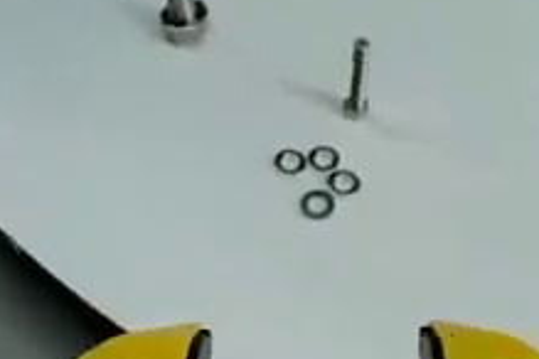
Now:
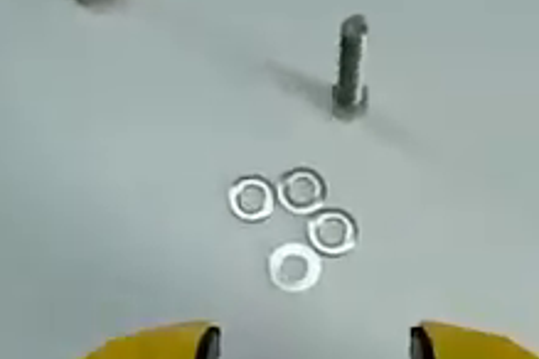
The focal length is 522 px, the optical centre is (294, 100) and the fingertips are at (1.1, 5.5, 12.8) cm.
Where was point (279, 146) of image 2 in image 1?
[310, 133]
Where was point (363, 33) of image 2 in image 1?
[366, 47]
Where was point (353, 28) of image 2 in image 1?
[360, 45]
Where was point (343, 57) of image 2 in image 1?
[355, 70]
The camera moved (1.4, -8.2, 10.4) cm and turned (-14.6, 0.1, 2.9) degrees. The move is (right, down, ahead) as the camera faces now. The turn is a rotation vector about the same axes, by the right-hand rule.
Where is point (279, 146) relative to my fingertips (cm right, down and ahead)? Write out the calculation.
Match in image 1: (310, 133)
Lens distortion: small
Without the rotation = (310, 133) rotated by (14.6, -0.1, -2.9) degrees = (308, -2)
Disparity in y = -2 - 146 = -148 px
Pixels from centre = -2 - 100 = -102 px
Depth = (focal length · move down - pixels from centre · move ahead) / disparity = (522 · (-8.2) - (-102) · 10.4) / (-148) = (-4280.4 - (-1060.8)) / (-148) = -3219.6 / (-148) = 21.8 cm
Right of the camera = (x - centre x) · depth / focal length = (279 - 294) · 21.8 / 522 = -0.6 cm
Down from the camera = (y - centre y) · depth / focal length = (146 - 100) · 21.8 / 522 = 1.9 cm
Offset = (right, down, depth) - fingertips = (-0.6, 1.9, 21.8) - (1.1, 5.5, 12.8) = (-1.7, -3.6, 9.0) cm
Would closing now pinch that exact spot? no
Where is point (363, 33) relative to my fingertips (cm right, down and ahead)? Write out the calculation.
Match in image 1: (366, 47)
Lens distortion: small
Without the rotation = (366, 47) rotated by (14.6, -0.1, -2.9) degrees = (363, -98)
Disparity in y = -98 - 33 = -131 px
Pixels from centre = -98 - 100 = -198 px
Depth = (focal length · move down - pixels from centre · move ahead) / disparity = (522 · (-8.2) - (-198) · 10.4) / (-131) = (-4280.4 - (-2059.2)) / (-131) = -2221.2 / (-131) = 17.0 cm
Right of the camera = (x - centre x) · depth / focal length = (363 - 294) · 17.0 / 522 = 2.2 cm
Down from the camera = (y - centre y) · depth / focal length = (33 - 100) · 17.0 / 522 = -2.2 cm
Offset = (right, down, depth) - fingertips = (2.2, -2.2, 17.0) - (1.1, 5.5, 12.8) = (1.1, -7.7, 4.2) cm
Would closing now pinch that exact spot? no
